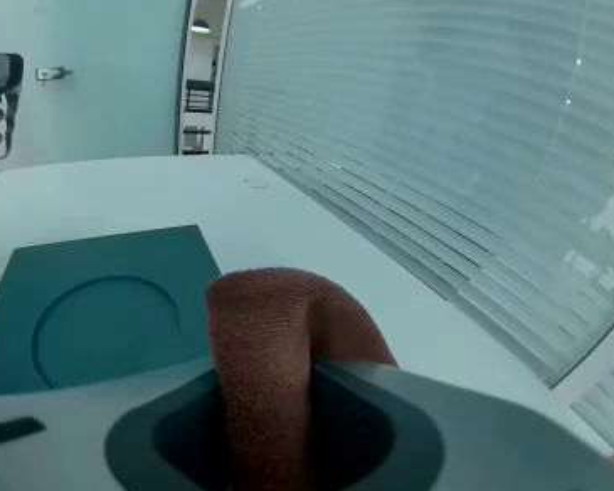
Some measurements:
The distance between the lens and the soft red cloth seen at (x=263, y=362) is 76 mm.
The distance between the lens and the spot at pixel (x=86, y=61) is 940 mm.
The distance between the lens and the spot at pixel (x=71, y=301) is 116 mm.
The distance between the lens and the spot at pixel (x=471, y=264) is 303 mm.
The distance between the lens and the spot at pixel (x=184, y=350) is 121 mm.
